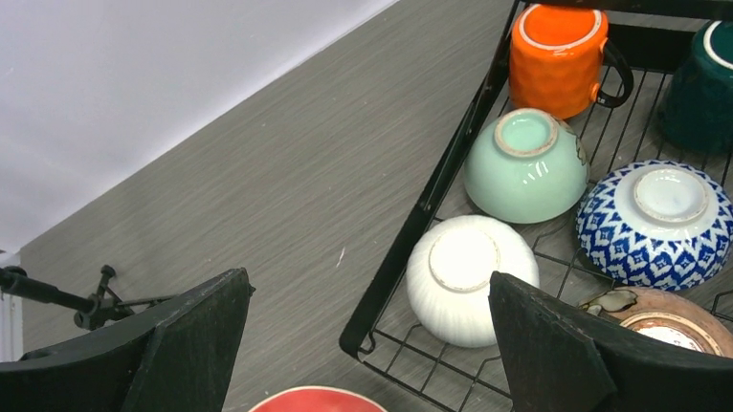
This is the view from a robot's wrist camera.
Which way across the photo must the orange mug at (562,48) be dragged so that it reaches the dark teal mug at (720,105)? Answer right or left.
Right
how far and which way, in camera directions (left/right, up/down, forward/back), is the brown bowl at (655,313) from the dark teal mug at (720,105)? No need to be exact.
Left by 9 centimetres, down by 15 centimetres and back by 6 centimetres
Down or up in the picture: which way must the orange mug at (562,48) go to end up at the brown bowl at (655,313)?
Down
